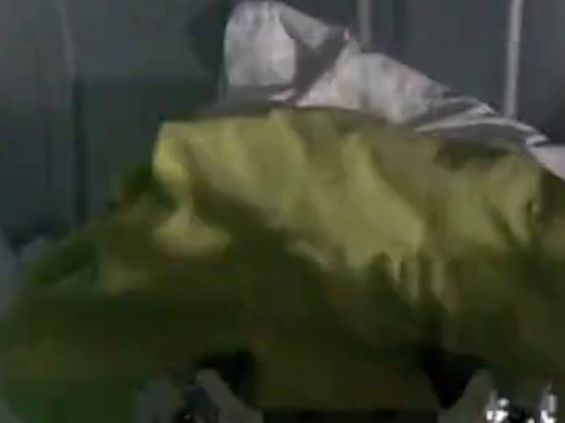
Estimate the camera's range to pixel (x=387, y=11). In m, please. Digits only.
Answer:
0.284
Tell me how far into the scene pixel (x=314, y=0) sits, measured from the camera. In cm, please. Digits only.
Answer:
28.6
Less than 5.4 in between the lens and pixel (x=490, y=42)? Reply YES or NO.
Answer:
NO
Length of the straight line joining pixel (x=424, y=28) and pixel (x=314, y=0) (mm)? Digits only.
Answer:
64
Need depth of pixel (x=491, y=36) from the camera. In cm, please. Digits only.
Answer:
27.2
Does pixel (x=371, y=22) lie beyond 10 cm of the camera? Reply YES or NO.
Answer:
YES
